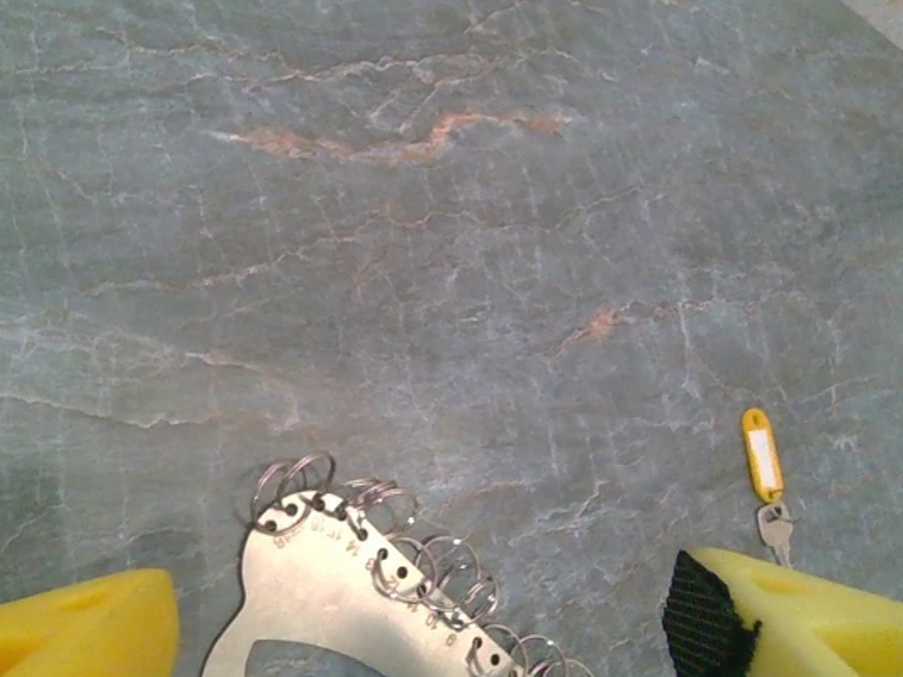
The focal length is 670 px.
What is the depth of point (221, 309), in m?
0.219
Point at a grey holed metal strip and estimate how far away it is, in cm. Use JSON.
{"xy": [442, 581], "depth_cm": 23.8}
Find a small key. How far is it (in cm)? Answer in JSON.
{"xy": [773, 518], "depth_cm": 34.3}
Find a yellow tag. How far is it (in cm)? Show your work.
Position in the image: (766, 470)
Opposite edges: (755, 410), (771, 500)
Size in pixels = √((771 - 755)² + (500 - 410)²) = 91 px
Physical size ≈ 4.7 cm
Depth = focal length · physical size / size in pixels = 670 · 4.7 / 91 = 34.6 cm
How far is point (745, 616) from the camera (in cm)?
7.2
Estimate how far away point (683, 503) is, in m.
0.312
